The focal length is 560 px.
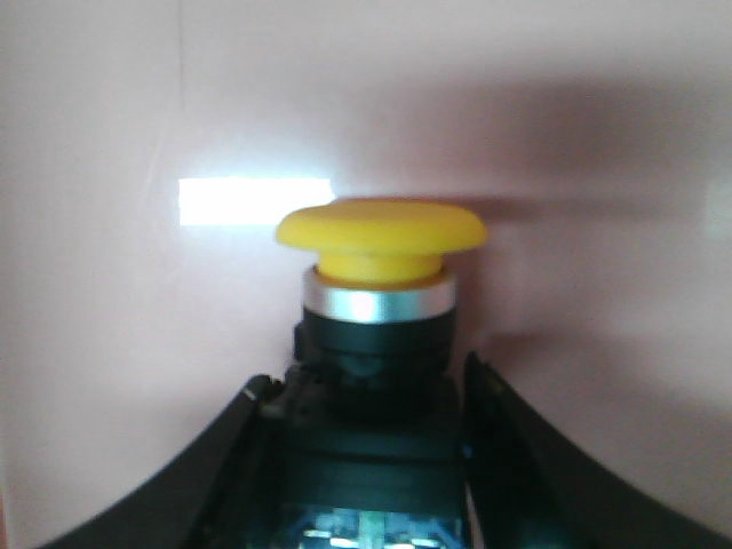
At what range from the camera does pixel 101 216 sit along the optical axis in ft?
0.46

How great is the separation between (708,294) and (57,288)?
0.15 metres

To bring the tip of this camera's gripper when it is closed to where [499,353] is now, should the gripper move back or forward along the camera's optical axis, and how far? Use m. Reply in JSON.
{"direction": "forward", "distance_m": 0.018}

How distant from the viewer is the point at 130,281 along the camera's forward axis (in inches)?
5.53

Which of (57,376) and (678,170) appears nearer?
(678,170)

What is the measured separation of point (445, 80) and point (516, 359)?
2.63 inches

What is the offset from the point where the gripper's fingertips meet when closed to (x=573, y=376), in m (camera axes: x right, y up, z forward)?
(0.047, 0.005, 0.017)

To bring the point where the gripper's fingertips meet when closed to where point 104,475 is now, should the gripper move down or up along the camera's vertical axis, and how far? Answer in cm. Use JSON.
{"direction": "down", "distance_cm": 2.5}

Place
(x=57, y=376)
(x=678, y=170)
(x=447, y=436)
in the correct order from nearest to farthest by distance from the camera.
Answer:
(x=447, y=436)
(x=678, y=170)
(x=57, y=376)

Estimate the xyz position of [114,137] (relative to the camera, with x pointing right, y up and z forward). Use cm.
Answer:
(-5.9, 2.9, 13.5)

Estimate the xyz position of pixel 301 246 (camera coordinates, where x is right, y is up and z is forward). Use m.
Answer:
(-0.010, 0.002, 0.094)

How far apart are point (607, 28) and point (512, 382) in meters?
0.08

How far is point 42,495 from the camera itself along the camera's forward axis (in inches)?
6.02

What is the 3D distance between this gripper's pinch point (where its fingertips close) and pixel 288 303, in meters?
0.04

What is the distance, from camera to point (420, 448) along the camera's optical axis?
0.10 meters

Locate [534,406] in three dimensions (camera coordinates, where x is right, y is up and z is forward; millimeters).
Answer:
(41, -35, 136)

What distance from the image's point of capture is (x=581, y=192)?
0.417 feet

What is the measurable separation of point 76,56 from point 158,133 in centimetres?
2.6

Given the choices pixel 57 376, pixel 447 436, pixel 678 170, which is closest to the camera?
pixel 447 436

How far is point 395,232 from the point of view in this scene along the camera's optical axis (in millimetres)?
90

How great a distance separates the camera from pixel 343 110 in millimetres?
129

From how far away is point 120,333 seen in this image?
0.469 feet

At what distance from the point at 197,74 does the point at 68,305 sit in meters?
0.07

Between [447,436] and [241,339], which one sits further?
[241,339]

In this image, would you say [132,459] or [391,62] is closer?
[391,62]

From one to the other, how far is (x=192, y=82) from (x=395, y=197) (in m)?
0.05

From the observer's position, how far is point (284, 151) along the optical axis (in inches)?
5.20
